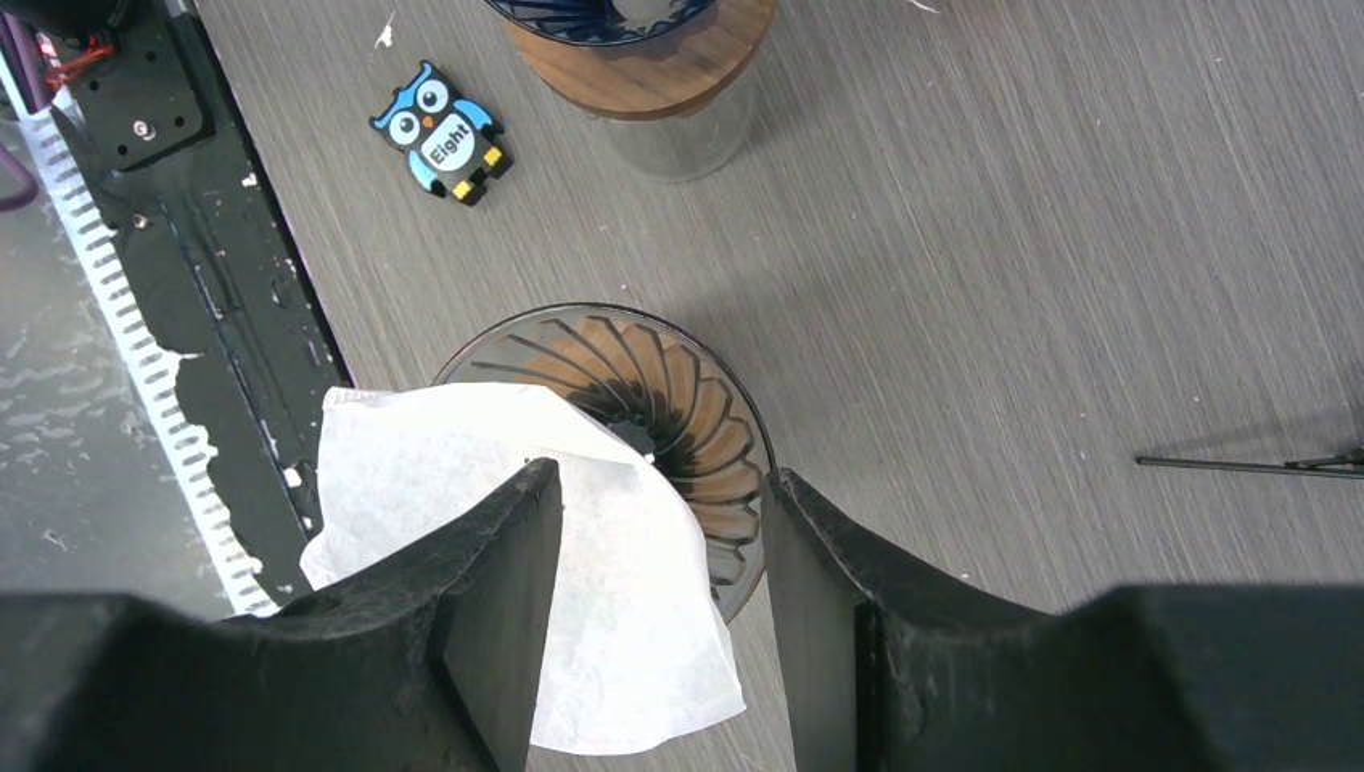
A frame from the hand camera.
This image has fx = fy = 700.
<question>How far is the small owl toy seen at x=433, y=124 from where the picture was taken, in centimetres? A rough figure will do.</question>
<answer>38</answer>
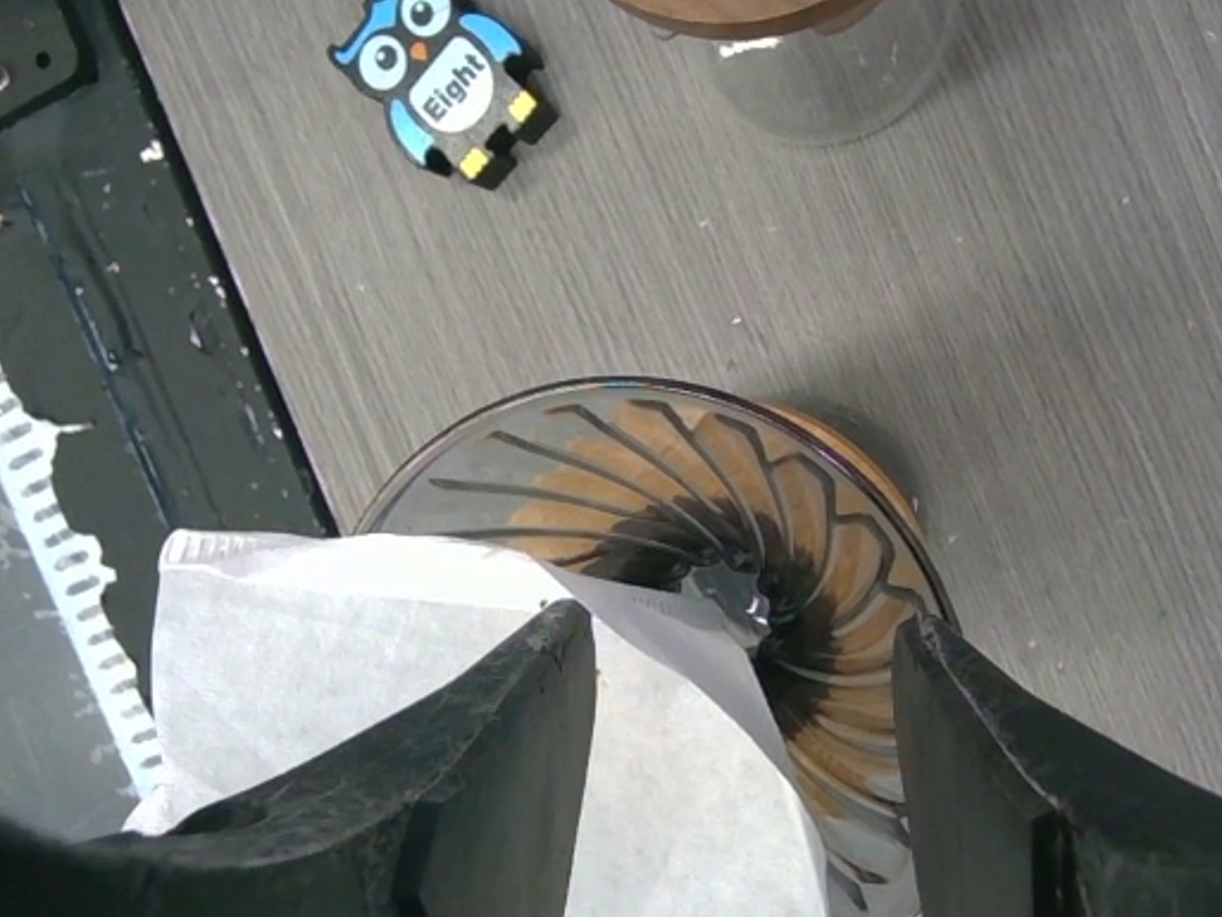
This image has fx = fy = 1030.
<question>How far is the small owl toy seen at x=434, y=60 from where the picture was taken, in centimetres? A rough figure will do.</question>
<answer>34</answer>
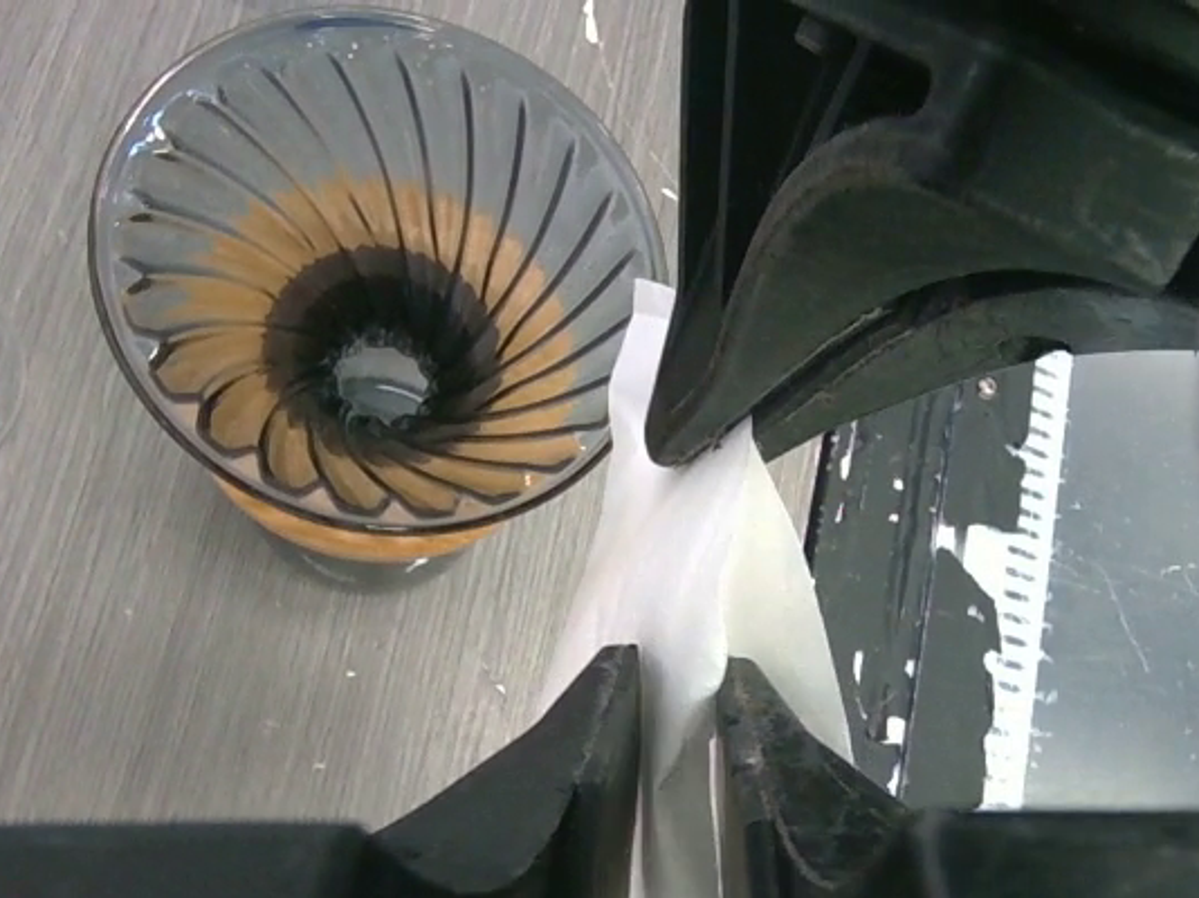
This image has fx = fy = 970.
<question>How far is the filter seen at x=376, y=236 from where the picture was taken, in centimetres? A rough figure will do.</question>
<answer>24</answer>
